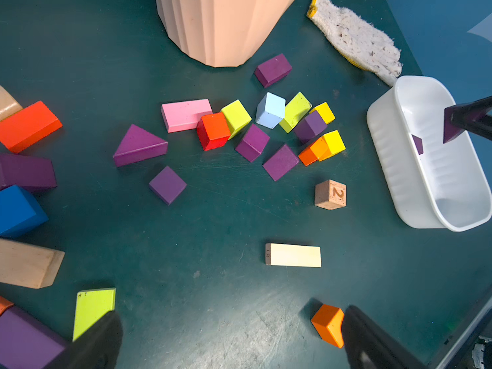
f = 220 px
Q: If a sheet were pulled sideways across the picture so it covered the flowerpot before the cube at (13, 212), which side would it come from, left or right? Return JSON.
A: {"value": "right"}
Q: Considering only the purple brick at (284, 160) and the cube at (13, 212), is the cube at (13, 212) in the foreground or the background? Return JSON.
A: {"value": "the foreground"}
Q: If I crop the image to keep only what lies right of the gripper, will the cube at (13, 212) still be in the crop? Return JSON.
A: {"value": "no"}
